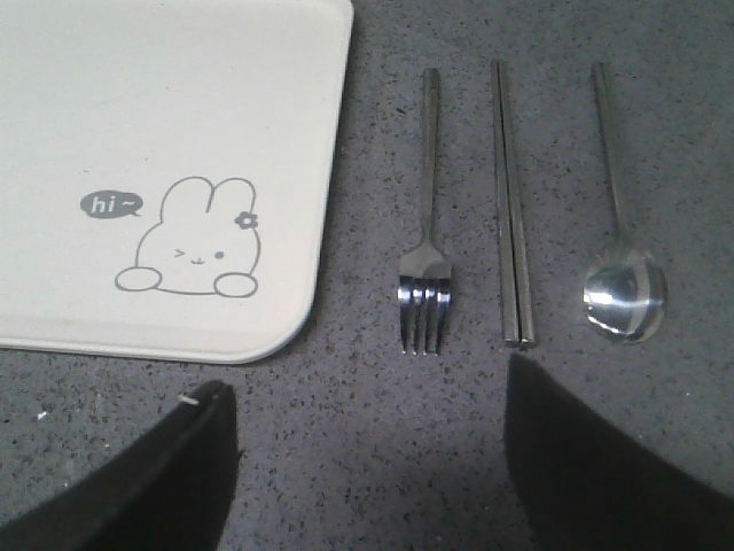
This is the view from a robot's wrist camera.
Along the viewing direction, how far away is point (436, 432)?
23 cm
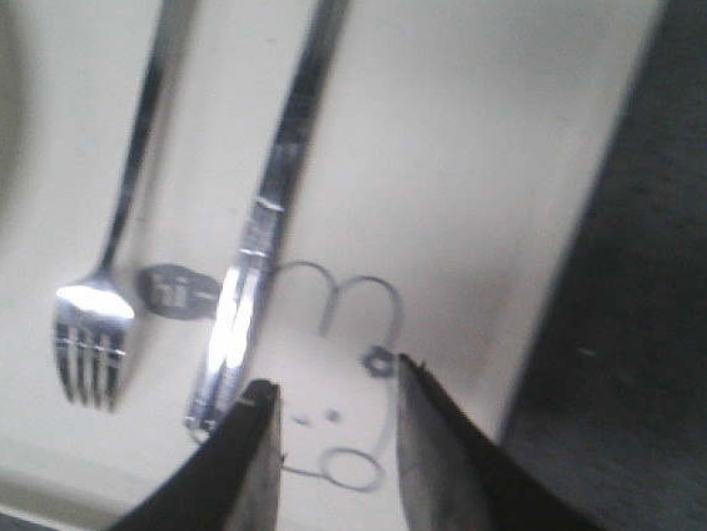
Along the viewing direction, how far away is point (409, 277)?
20 cm
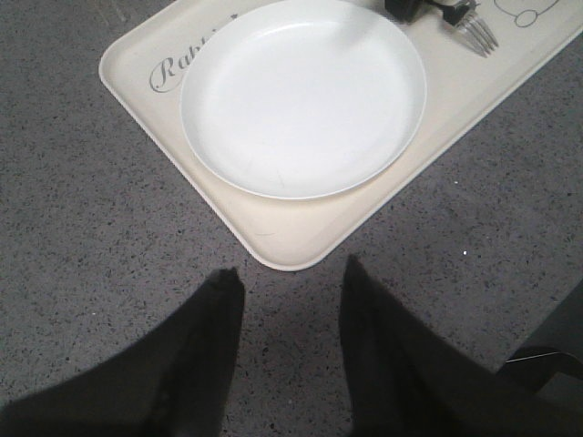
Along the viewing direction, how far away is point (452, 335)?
27 cm
